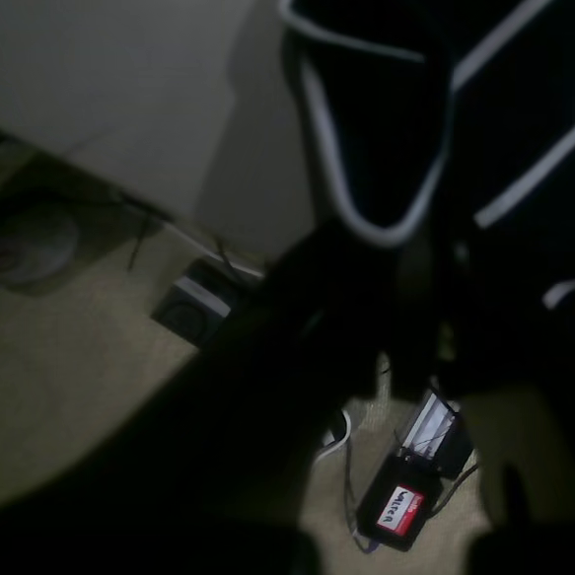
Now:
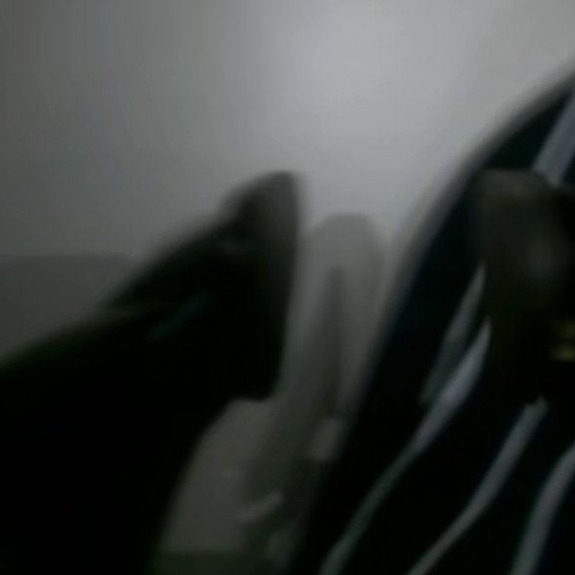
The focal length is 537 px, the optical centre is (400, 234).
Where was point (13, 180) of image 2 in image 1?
out of view
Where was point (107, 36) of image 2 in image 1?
out of view
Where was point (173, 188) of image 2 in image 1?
out of view
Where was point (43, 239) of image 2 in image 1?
out of view
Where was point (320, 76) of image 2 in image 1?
out of view
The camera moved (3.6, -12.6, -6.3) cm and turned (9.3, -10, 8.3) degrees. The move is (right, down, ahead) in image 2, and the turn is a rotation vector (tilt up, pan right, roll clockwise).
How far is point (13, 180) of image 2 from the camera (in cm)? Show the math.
In image 1: out of view, so can't triangulate
Estimated depth ~ 18.2 cm
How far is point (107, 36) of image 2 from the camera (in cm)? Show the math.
In image 1: out of view, so can't triangulate
Estimated depth ~ 18.4 cm
